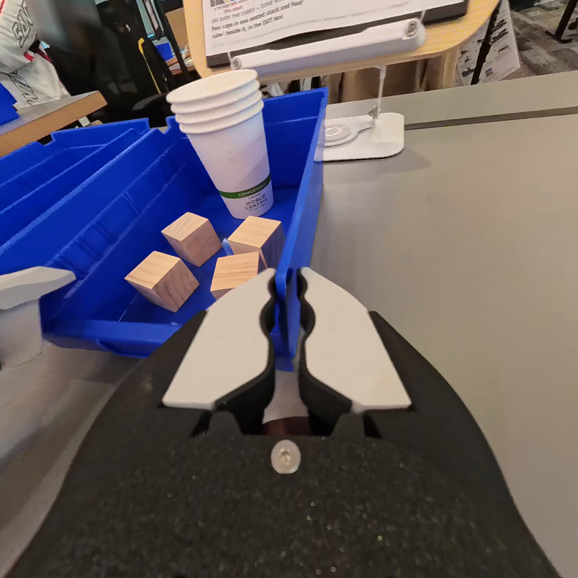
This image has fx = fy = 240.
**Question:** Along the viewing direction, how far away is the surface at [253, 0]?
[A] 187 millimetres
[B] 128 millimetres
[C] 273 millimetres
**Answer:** [C]

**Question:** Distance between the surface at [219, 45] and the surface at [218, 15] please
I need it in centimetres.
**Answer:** 2.9 centimetres

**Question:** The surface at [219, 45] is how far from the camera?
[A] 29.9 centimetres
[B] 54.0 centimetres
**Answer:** [A]

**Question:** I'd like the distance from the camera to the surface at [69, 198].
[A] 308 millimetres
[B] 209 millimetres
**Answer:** [B]

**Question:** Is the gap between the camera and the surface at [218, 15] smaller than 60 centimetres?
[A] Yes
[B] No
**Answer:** [A]

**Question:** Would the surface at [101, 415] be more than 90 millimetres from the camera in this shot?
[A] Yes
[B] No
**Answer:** [B]

